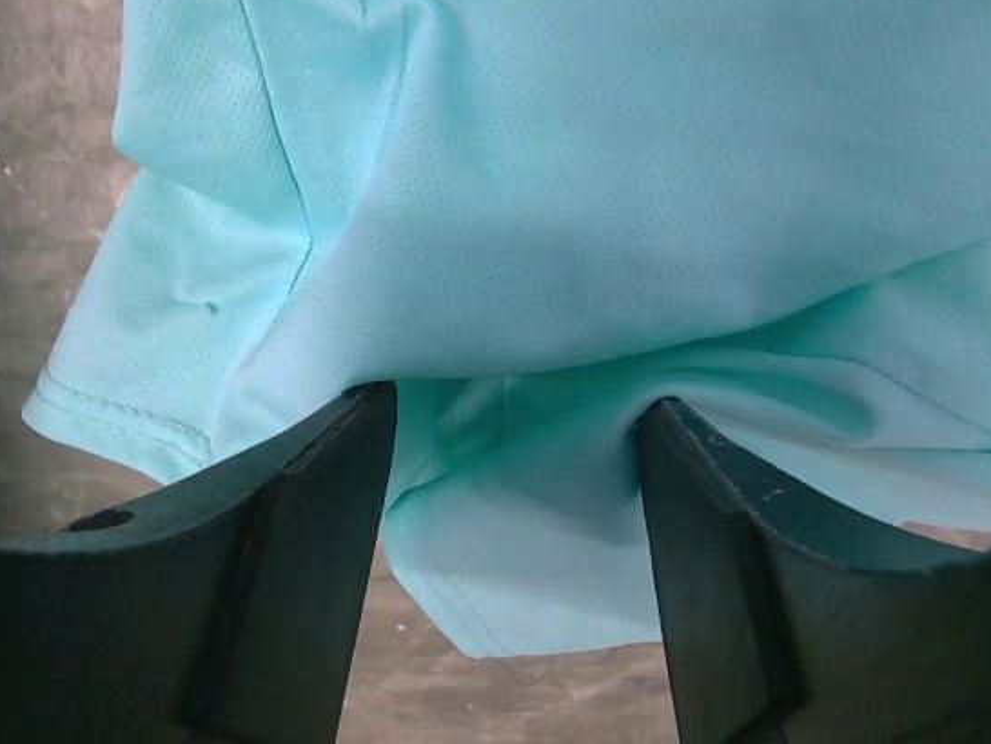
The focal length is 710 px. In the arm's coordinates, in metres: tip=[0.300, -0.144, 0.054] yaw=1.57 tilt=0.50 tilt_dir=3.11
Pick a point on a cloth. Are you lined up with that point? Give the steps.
Cloth: at (558, 149)
Where the gripper would land: (514, 383)
Error right in the image ≈ 0.008 m
Error up in the image ≈ 0.052 m
Image right, in the arm's axes = (cos(yaw), sin(yaw)) = (cos(1.57), sin(1.57)) = (0.001, 1.000)
Image up, in the arm's axes = (-sin(yaw), cos(yaw)) = (-1.000, 0.001)
Move = error right · image right + error up · image up = 0.008 · (0.001, 1.000) + 0.052 · (-1.000, 0.001) = (-0.052, 0.008) m
Goal = tip + move = (0.300, -0.144) + (-0.052, 0.008) = (0.248, -0.136) m
Length of the move = √((-0.052)² + 0.008²) = 0.053 m
Lined up (within 0.02 m)? 0.053 ≥ 0.02, so no
